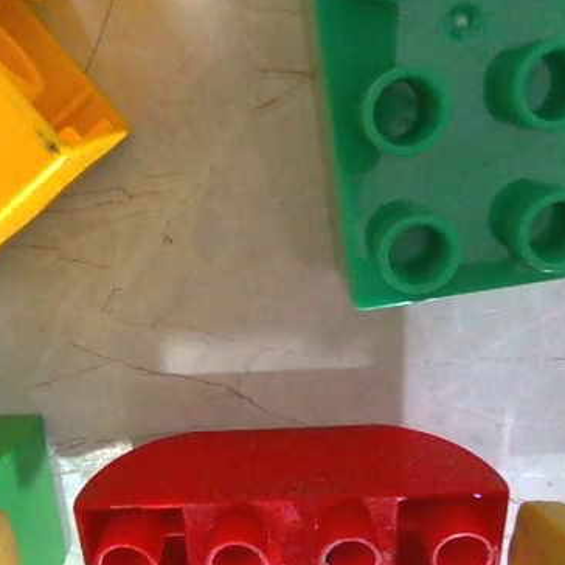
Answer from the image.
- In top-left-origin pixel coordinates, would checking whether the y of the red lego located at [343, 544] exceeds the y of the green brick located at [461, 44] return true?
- yes
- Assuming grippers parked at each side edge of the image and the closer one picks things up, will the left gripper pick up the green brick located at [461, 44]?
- no
